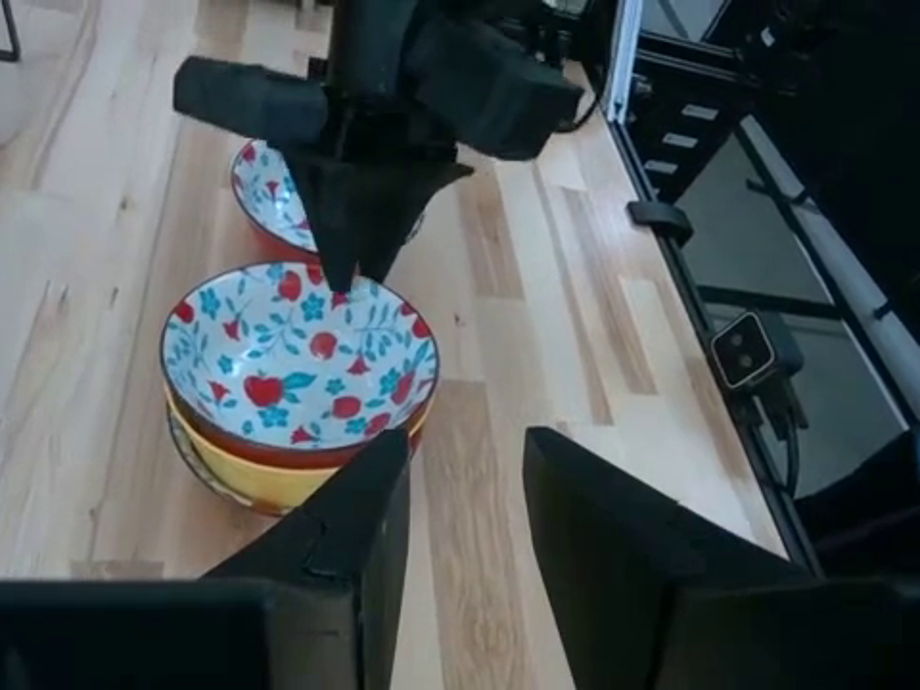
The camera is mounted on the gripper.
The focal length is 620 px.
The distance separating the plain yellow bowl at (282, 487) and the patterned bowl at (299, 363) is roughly 8.7 centimeters.
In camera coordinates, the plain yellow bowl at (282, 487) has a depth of 24.5 centimeters.
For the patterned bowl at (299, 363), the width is 11.6 centimeters.
